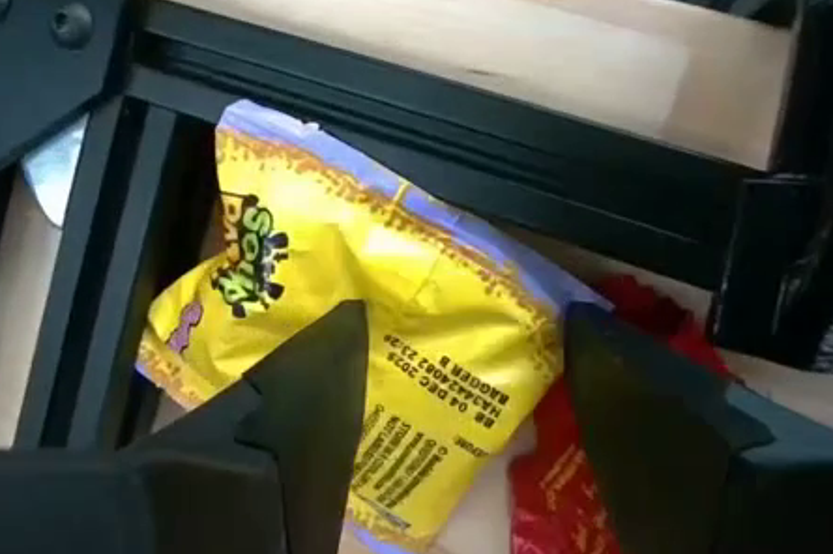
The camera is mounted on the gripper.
Query: To pass between the red packet near 566,466 and the black frame rail near 433,109 without going around either, which side of the red packet near 566,466 should the fingers skim past, left or right?
Result: Left.
Query: If a cloth were dragged sideways across the view toward the left, which would be the final one it met, the red packet near 566,466 or the yellow candy packet near 407,296?
Result: The yellow candy packet.
Query: If objects were handed over in order from the top of the image to the bottom, which of the black frame rail near 433,109 or the red packet near 566,466 would be handed over last?
Result: The red packet.
